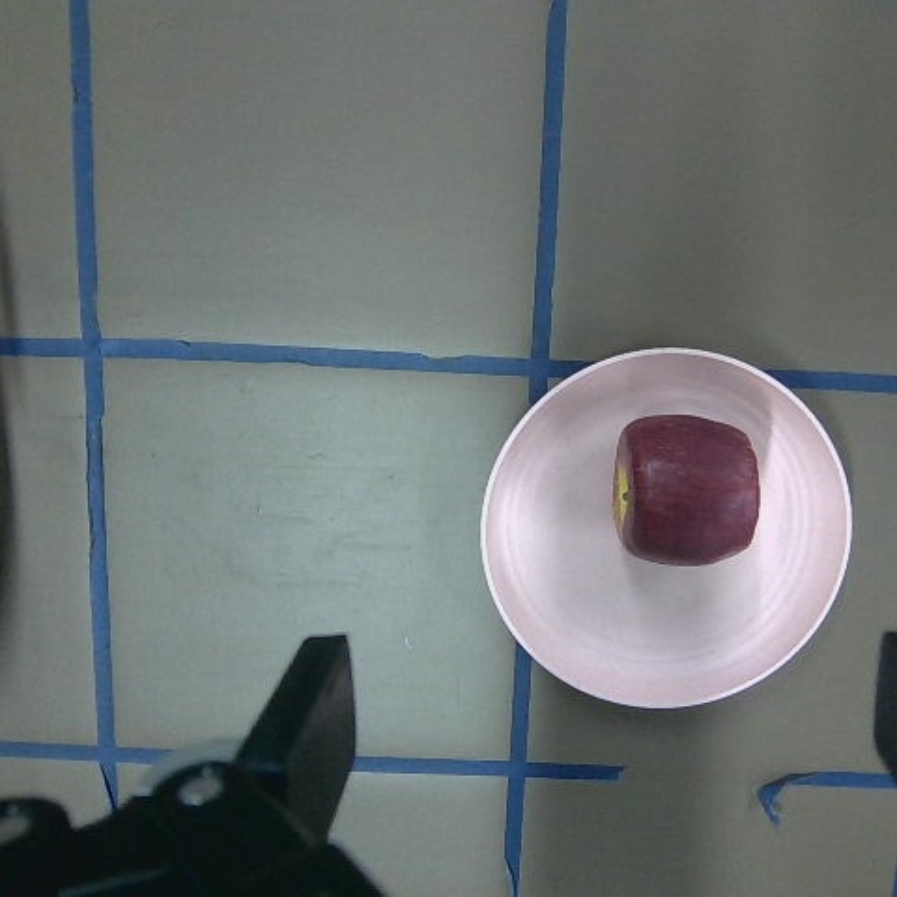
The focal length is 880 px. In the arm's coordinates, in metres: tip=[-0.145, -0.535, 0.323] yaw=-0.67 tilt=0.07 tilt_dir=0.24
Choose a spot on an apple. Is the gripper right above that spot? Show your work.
Apple: pixel (686, 471)
Where the gripper would land: (560, 431)
Error right in the image ≈ 0.056 m
Error up in the image ≈ -0.011 m
Image right, in the arm's axes = (cos(yaw), sin(yaw)) = (cos(-0.67), sin(-0.67)) = (0.784, -0.621)
Image up, in the arm's axes = (-sin(yaw), cos(yaw)) = (0.621, 0.784)
Move = error right × image right + error up × image up = 0.056 × (0.784, -0.621) + (-0.011) × (0.621, 0.784) = (0.037, -0.043) m
Goal = tip + move = (-0.145, -0.535) + (0.037, -0.043) = (-0.108, -0.578) m
Distance to move = √(0.037² + (-0.043)²) = 0.057 m
Lined up (within 0.02 m)? 0.057 ≥ 0.02, so no
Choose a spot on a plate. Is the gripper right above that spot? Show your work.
Plate: pixel (632, 630)
Where the gripper would land: (560, 431)
Error right in the image ≈ 0.039 m
Error up in the image ≈ -0.115 m
Image right, in the arm's axes = (cos(yaw), sin(yaw)) = (cos(-0.67), sin(-0.67)) = (0.784, -0.621)
Image up, in the arm's axes = (-sin(yaw), cos(yaw)) = (0.621, 0.784)
Move = error right × image right + error up × image up = 0.039 × (0.784, -0.621) + (-0.115) × (0.621, 0.784) = (-0.041, -0.114) m
Goal = tip + move = (-0.145, -0.535) + (-0.041, -0.114) = (-0.186, -0.649) m
Distance to move = √((-0.041)² + (-0.114)²) = 0.121 m
Lined up (within 0.02 m)? 0.121 ≥ 0.02, so no
